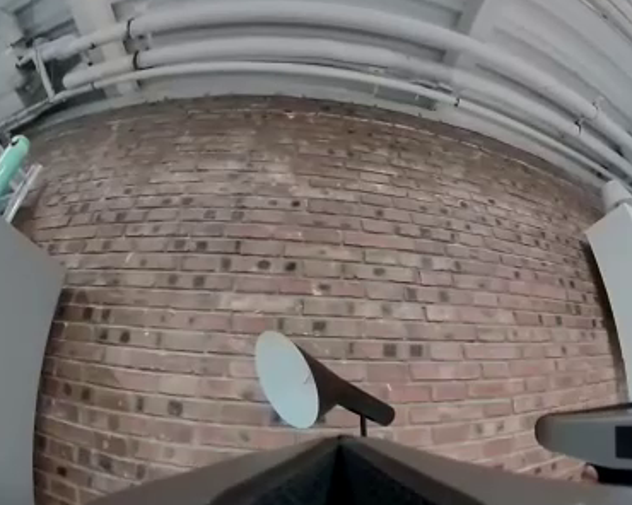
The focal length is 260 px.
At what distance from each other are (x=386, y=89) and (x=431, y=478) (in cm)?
159.6

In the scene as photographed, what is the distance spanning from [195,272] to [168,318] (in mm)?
150

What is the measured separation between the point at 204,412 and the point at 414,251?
0.764 metres

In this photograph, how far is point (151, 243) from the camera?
0.748 metres

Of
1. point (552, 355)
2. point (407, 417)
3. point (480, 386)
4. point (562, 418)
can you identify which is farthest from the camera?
point (552, 355)

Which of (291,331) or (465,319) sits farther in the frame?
(465,319)

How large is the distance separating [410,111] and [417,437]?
1.485m

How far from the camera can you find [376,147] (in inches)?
42.51

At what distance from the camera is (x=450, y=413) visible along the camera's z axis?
1.792 feet

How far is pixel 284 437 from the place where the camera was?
49.8 cm

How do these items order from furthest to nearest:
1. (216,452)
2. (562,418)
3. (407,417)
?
(407,417), (216,452), (562,418)

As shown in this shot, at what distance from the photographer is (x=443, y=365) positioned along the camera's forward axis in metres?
0.618

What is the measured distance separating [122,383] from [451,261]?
1048mm

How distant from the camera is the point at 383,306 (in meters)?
0.700

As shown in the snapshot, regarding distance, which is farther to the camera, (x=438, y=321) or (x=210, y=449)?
(x=438, y=321)

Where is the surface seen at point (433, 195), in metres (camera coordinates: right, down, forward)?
(0.448, -0.236, 0.964)

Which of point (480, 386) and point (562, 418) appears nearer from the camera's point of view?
point (562, 418)

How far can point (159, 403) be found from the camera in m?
0.512

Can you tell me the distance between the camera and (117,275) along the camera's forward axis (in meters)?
0.684

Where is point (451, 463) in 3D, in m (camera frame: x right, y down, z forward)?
(0.045, 0.067, 0.059)

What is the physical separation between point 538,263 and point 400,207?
0.638 metres

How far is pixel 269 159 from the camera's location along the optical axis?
3.188 feet

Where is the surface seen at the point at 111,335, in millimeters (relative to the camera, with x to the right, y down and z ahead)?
(-570, 199, 589)
